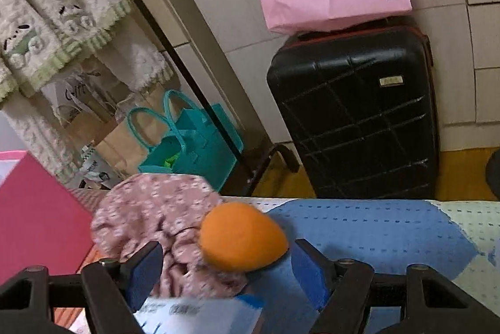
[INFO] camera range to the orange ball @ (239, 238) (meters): 0.175
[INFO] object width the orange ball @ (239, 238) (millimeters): 44
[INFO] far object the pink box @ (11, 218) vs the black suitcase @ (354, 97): black suitcase
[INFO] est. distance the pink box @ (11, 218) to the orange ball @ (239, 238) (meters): 0.193
